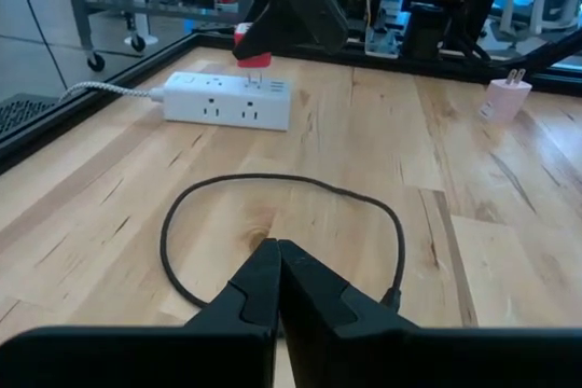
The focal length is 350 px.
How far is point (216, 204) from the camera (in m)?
0.272
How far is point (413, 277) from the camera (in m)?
0.222
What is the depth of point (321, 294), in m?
0.070
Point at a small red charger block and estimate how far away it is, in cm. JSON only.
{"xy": [258, 63], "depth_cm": 33.6}
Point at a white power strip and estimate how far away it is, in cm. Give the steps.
Location: (221, 100)
Endpoints: (163, 94), (290, 106)
Apparent size = √((290 − 163)² + (106 − 94)²) = 128 px
Actual size ≈ 13.4 cm
Distance from the camera = focal length × actual size / apparent size = 350 × 13.4 / 128 = 36.6 cm
